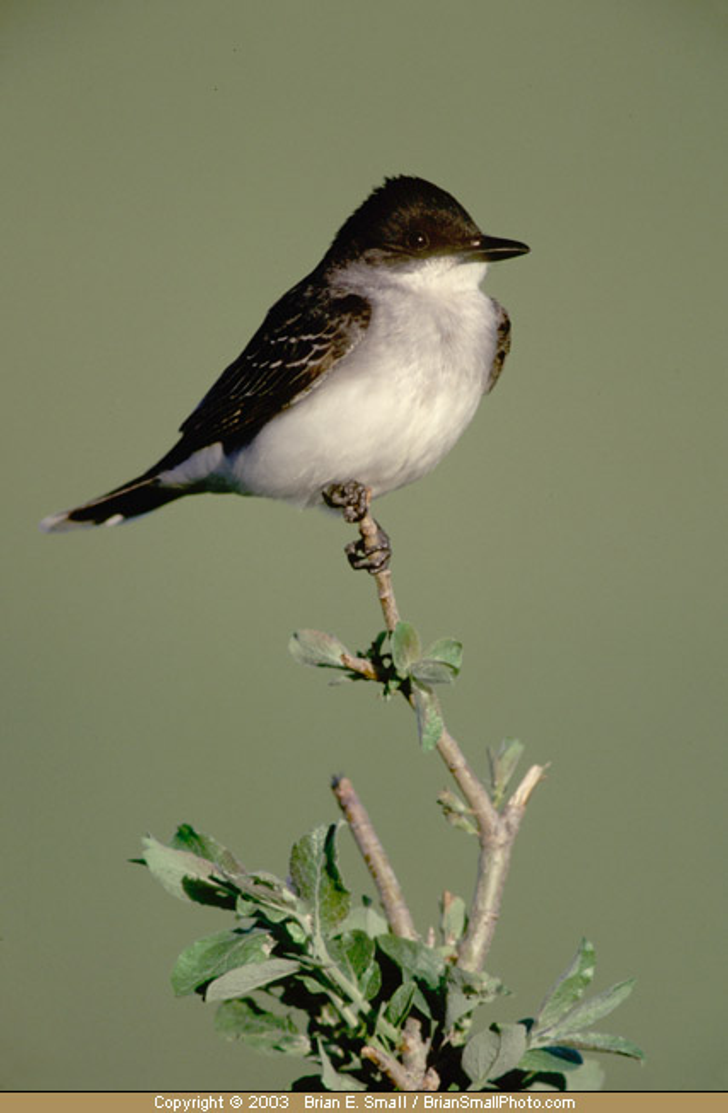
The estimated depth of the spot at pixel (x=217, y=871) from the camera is 57.7 centimetres.
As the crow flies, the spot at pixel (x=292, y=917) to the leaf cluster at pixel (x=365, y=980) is 3.3 centimetres.
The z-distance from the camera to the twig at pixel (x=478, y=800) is 61.2 centimetres.
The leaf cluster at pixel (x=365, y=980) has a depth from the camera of 58.4 centimetres.
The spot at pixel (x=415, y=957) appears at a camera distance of 58.3 centimetres.
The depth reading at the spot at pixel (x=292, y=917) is 57.4 centimetres.
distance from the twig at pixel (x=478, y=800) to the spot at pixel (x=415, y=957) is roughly 5.8 centimetres
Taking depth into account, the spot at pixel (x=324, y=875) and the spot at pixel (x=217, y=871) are 3.3 centimetres apart.
